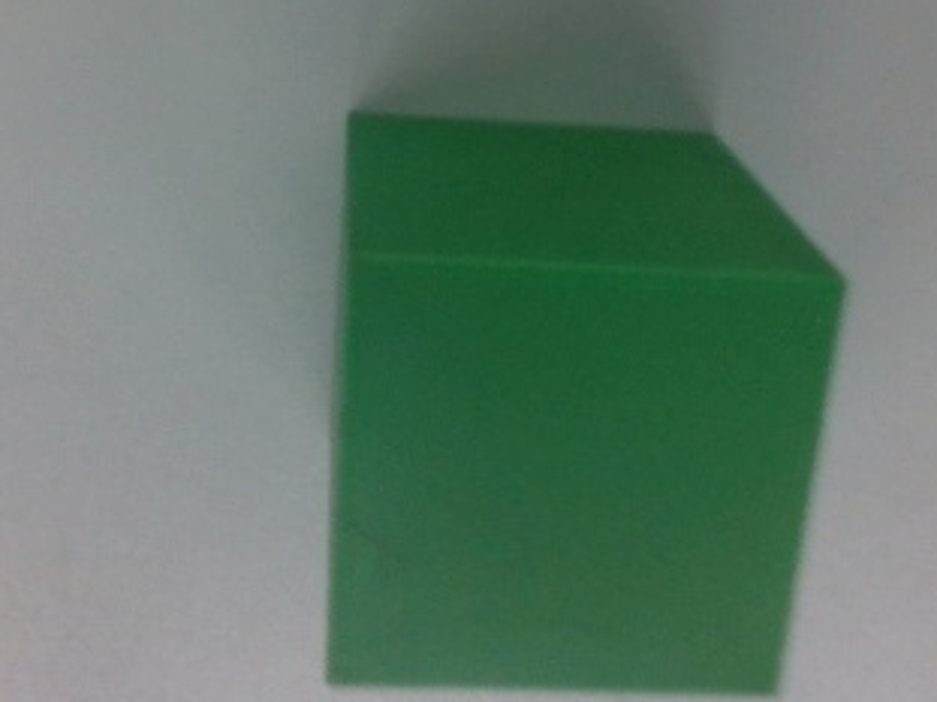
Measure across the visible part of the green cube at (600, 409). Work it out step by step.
Real size ≈ 5.3 cm
Edges: (337, 397), (822, 420)
Size in the image = sqrt((822 - 337)^2 + (420 - 397)^2) = 486 px
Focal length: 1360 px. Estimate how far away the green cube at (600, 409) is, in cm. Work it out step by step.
Distance = focal length * real size / size in the image = 1360 * 5.3 / 486 = 14.8 cm
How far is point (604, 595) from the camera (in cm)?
14.7
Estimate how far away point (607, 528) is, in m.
0.14
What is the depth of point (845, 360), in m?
0.19
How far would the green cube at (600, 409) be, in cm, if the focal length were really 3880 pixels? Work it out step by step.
Distance = focal length * real size / size in the image = 3880 * 5.3 / 486 = 42.3 cm
